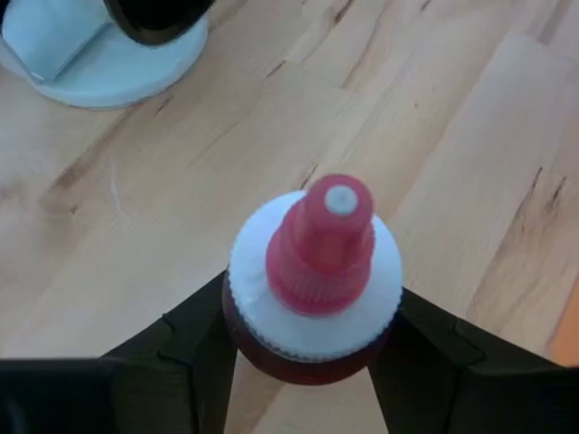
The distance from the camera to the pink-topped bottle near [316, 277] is 6 cm.
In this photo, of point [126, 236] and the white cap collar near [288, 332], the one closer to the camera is the white cap collar near [288, 332].
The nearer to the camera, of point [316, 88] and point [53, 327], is point [53, 327].
